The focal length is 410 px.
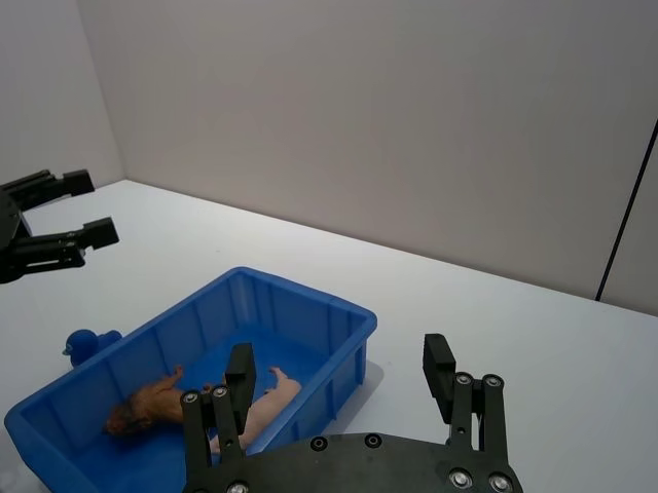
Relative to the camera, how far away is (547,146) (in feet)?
1.436

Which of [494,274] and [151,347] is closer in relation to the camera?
[151,347]

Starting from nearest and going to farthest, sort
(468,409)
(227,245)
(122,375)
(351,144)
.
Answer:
(468,409) < (122,375) < (351,144) < (227,245)

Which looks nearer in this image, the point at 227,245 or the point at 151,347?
the point at 151,347

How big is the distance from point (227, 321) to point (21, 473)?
20.7 centimetres

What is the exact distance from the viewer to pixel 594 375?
0.377 metres

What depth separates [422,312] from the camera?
1.550ft

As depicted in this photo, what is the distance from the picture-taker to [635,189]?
0.412m

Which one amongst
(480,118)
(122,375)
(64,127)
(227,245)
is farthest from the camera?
(64,127)

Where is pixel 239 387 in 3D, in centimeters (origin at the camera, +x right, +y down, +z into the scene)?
(-3.2, 5.2, 14.8)

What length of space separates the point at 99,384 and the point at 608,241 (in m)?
0.526

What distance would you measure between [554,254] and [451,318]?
15.3 cm

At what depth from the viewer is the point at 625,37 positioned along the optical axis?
36.6 cm

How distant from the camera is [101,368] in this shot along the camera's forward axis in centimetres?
32.8

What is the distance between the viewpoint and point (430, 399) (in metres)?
0.366

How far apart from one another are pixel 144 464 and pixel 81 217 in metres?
0.582

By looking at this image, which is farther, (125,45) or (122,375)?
(125,45)

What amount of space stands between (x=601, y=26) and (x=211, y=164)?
23.92 inches

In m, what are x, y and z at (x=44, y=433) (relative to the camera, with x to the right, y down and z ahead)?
(-0.211, 0.140, 0.300)

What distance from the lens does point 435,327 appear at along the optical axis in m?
0.450

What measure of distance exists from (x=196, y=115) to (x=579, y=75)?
580 mm

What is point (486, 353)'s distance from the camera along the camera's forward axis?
1.344 ft

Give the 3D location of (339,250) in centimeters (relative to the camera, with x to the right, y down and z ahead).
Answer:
(1.9, 0.4, 60.8)
